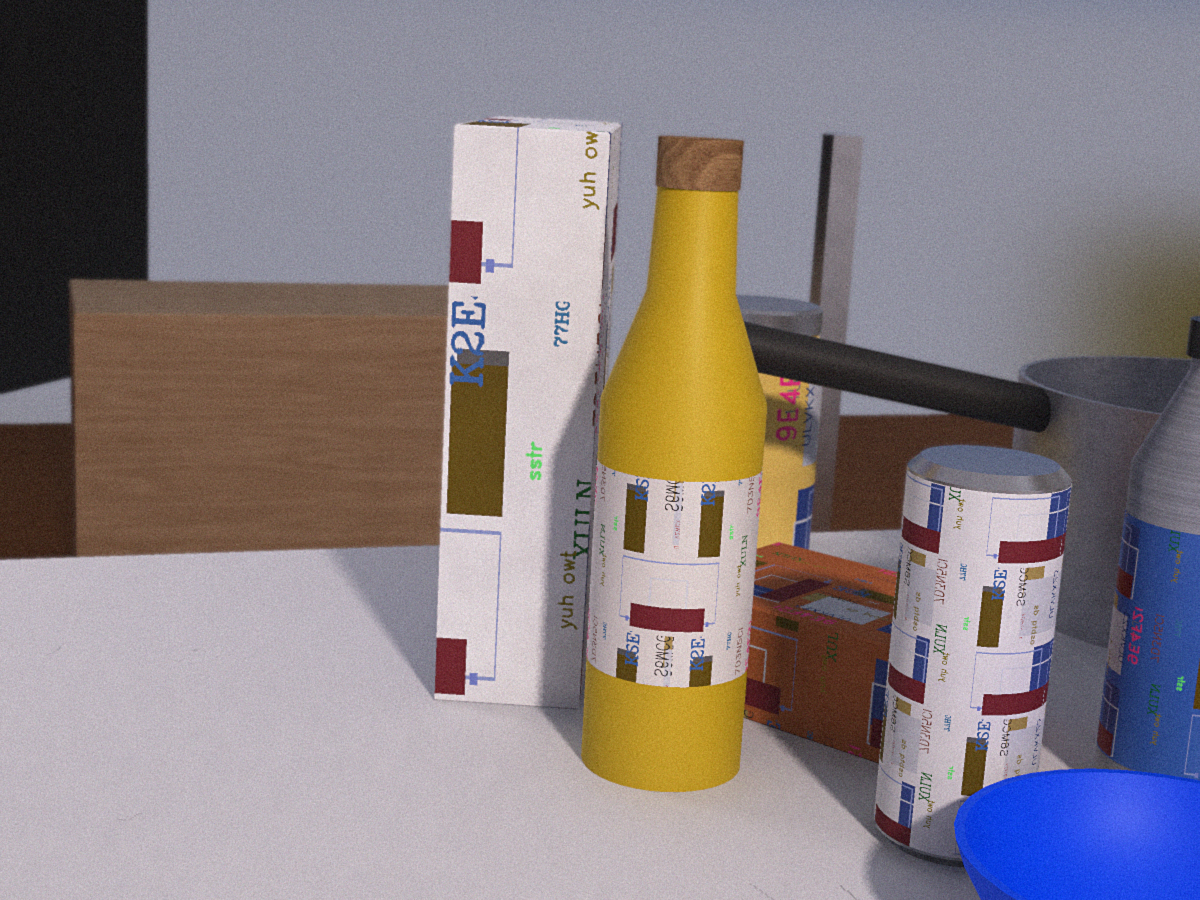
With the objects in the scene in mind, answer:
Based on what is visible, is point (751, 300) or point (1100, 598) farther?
point (751, 300)

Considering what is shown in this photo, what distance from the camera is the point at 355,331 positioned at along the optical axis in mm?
3274

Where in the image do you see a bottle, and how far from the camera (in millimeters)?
[677,498], 590 millimeters

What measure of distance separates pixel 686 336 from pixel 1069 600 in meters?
0.320

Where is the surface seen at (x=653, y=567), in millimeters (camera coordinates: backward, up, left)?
(-596, -41, -19)

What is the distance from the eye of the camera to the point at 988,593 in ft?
1.776

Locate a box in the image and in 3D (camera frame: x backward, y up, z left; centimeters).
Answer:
[524, 405], at (-66.2, 1.7, 2.9)

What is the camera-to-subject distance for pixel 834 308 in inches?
103.58

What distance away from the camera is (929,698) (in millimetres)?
555

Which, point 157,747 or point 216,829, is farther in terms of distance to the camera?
point 157,747

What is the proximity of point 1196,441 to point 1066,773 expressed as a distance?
0.422 ft

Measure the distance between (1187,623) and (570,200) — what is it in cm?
27.1

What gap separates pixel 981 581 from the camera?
541 millimetres

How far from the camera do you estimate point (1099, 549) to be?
798mm

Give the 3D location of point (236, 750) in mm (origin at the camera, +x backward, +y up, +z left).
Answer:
(-629, -111, 134)

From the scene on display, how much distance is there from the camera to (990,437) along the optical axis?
551.4 cm

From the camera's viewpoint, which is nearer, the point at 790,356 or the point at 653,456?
the point at 653,456

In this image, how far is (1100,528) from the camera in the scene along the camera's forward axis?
0.796 meters

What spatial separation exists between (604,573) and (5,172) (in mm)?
5046
